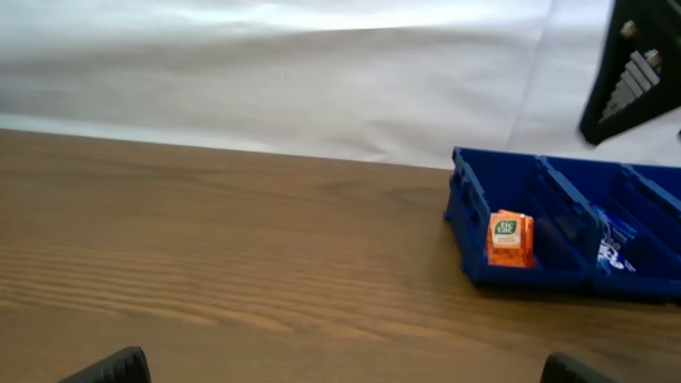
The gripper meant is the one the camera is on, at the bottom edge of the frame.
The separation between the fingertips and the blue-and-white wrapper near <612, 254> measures 410 mm.
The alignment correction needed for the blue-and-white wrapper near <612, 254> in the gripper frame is 256 mm to the right and 130 mm down.
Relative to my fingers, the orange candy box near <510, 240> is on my right.
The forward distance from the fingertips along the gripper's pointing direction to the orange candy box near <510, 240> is 270 mm.
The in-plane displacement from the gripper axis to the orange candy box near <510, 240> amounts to 144 mm to the right and 106 mm down.
